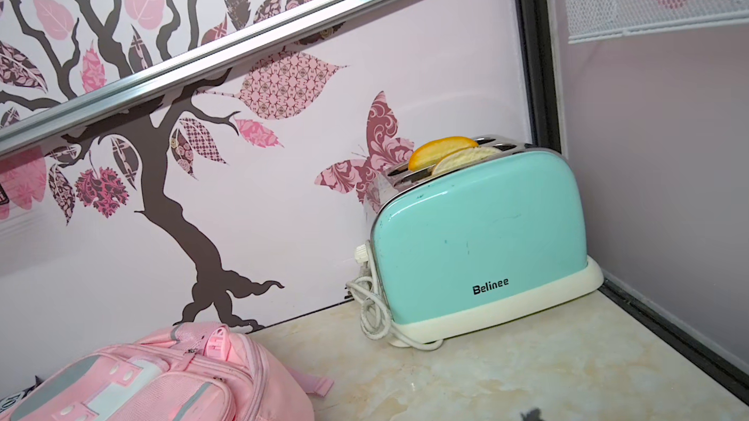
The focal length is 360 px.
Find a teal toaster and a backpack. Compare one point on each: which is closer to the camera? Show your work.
Teal toaster: pixel (474, 256), depth ~ 43.3 cm
Backpack: pixel (197, 382), depth ~ 39.2 cm
Compare the depths: 39.2 < 43.3
Answer: backpack
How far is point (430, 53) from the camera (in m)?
0.55
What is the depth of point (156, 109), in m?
0.57
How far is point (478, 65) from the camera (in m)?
0.56
